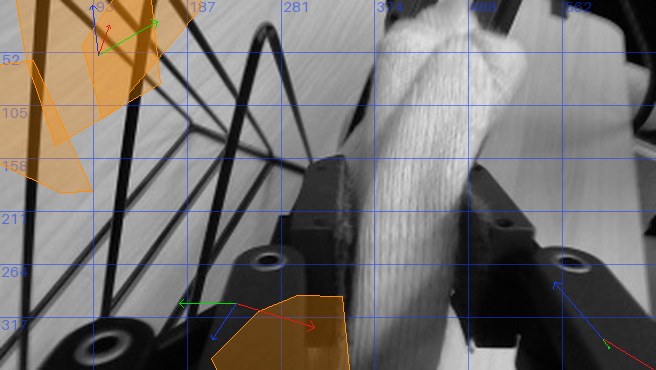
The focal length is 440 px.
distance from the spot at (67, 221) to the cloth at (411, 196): 246 mm
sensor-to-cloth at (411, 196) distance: 88 mm
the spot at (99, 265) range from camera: 253 mm
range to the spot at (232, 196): 292 mm
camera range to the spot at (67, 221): 265 mm
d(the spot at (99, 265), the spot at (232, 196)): 85 mm
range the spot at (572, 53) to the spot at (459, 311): 490 mm
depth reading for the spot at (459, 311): 86 mm
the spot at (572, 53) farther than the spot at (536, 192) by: 133 mm
